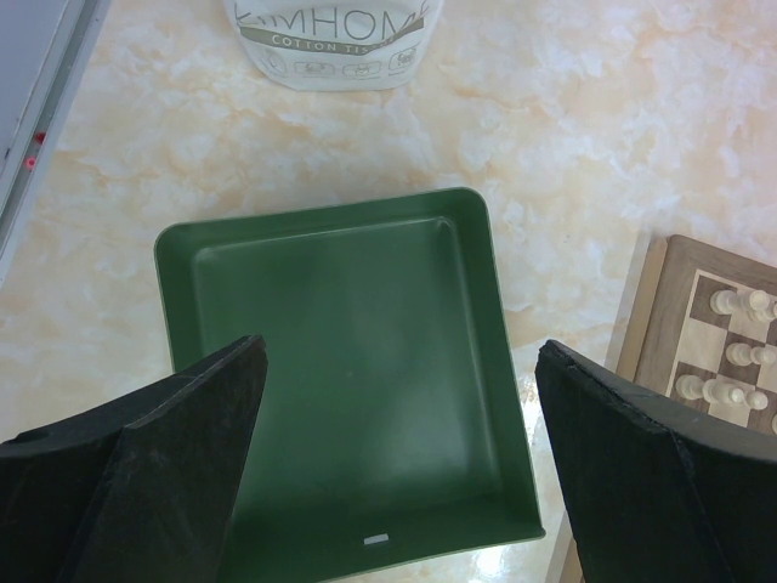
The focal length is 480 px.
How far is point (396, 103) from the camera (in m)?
0.33
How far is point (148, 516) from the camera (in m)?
0.08
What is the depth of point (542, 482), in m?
0.32
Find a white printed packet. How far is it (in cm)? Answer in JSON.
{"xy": [334, 44], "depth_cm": 26.3}
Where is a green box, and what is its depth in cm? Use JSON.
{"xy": [196, 279], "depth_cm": 30.0}
